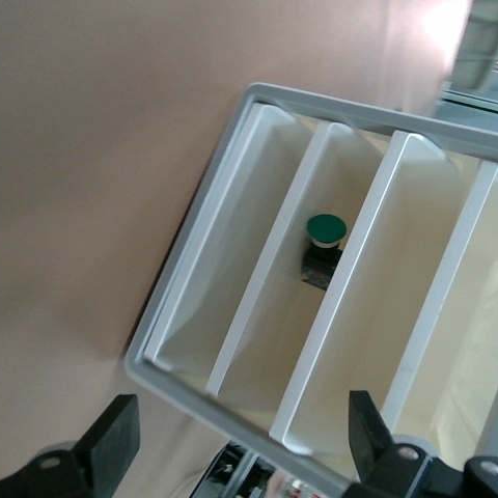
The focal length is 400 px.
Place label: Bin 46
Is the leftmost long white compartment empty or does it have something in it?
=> The leftmost compartment is empty.
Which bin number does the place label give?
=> The label gives bin 46.
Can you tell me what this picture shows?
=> A grey container with long white compartments sits on a pale brownish surface, with a small green-topped dark object in one compartment and two black gripper fingers at the bottom edge.
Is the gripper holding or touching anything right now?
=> No, the dark gripper fingers appear empty and aren't touching anything.
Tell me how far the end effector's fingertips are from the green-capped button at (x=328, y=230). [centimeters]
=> approximately 23.6cm
